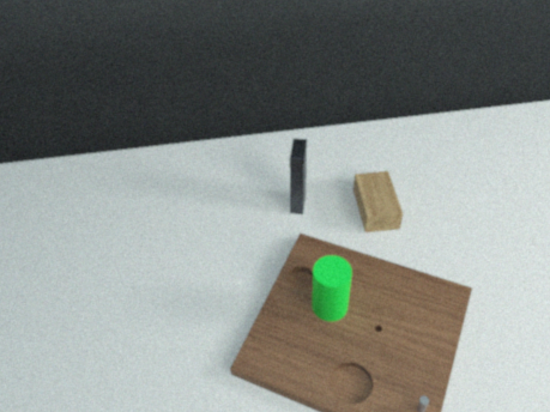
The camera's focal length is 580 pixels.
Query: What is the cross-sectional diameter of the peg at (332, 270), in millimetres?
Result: 35 millimetres
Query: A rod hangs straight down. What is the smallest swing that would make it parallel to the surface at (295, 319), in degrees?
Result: 90 deg
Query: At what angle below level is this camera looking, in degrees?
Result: 48 deg
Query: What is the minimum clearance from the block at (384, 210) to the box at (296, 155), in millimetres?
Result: 57 millimetres
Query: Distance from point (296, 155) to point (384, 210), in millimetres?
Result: 117 millimetres
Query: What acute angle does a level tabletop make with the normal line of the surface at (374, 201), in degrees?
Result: 90 deg
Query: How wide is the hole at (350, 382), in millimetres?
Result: 40 millimetres
